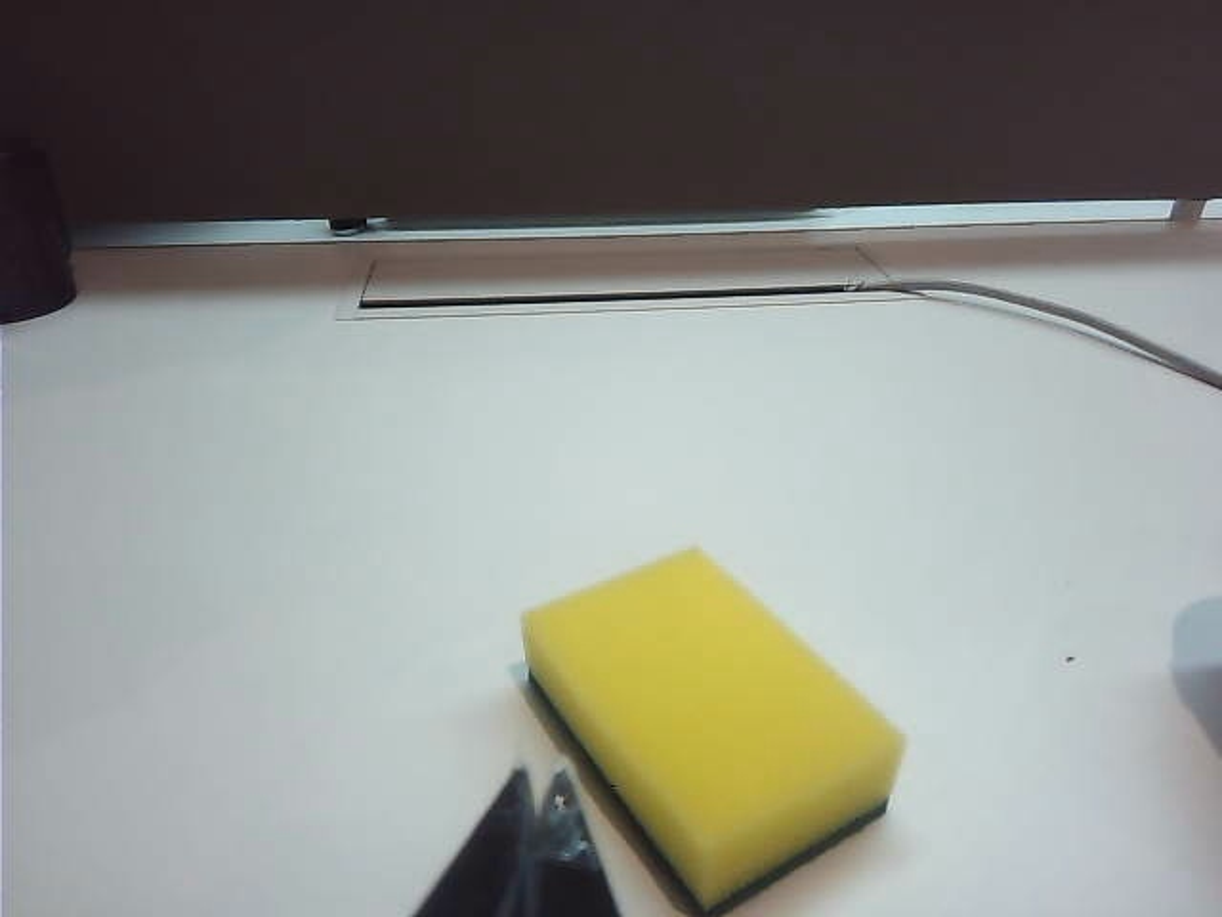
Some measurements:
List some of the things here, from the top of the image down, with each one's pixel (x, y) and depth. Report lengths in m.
- black cylindrical object: [37, 279], 0.555 m
- gray cable: [1112, 333], 0.555 m
- yellow sponge: [739, 753], 0.239 m

